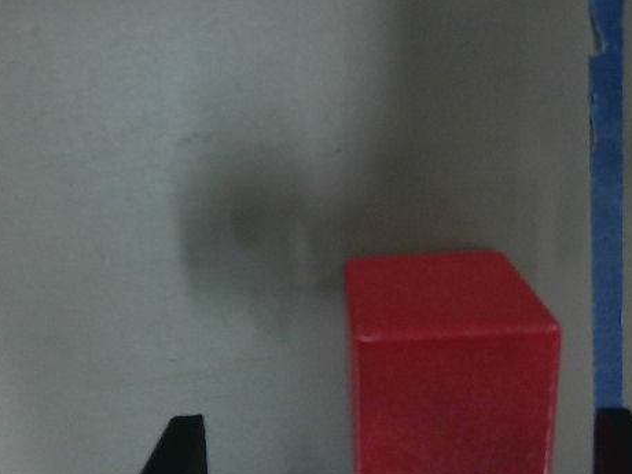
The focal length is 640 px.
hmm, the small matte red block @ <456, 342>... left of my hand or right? right
